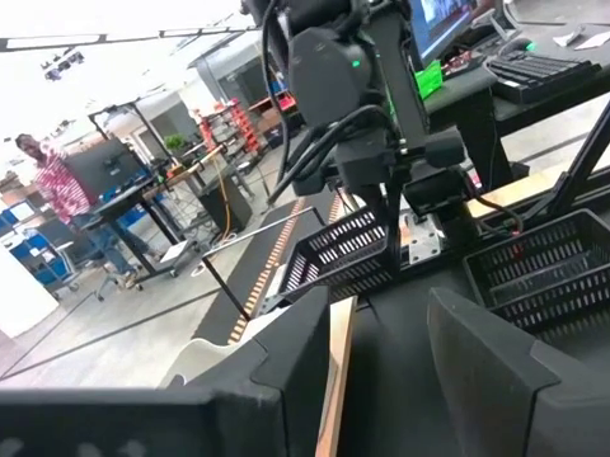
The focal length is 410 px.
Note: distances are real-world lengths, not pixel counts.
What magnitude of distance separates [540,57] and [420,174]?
0.646 meters

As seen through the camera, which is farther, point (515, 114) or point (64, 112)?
point (64, 112)

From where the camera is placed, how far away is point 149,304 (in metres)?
3.966

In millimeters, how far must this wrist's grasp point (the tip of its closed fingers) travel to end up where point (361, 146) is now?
287

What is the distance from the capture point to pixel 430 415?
400 millimetres

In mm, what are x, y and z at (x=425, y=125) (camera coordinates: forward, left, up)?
(572, -171, 147)

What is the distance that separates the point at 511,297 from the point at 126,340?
3.552m

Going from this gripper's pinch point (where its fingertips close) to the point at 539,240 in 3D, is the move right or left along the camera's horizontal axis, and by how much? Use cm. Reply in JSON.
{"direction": "right", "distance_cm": 26.5}

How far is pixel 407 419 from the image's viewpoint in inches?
16.17

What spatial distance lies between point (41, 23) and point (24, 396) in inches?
185.78

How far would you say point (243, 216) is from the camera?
4.234 metres

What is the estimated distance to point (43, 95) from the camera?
4.680 metres

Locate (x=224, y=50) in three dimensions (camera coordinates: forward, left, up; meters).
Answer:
(5.084, 0.963, 2.159)

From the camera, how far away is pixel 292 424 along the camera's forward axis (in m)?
0.063

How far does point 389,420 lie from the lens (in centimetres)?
42.1

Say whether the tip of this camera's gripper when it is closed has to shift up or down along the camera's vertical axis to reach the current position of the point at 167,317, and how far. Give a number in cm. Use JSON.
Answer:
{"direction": "down", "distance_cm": 70.9}

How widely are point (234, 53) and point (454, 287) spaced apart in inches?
204.77

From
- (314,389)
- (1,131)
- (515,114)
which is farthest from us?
(1,131)

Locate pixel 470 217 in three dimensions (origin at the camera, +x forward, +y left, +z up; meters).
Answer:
(0.587, -0.245, 0.016)

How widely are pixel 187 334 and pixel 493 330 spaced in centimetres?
312.5

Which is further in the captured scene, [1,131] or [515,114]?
[1,131]

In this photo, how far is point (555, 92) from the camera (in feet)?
2.567

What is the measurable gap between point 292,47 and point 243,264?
3.312 m

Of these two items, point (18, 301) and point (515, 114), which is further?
point (18, 301)

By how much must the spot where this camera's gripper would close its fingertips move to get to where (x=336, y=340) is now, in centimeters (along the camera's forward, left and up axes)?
(39.9, -1.9, -11.9)

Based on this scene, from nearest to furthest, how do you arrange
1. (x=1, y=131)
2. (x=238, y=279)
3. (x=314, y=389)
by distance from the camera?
(x=314, y=389) < (x=238, y=279) < (x=1, y=131)

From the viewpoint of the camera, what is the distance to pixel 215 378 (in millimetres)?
62
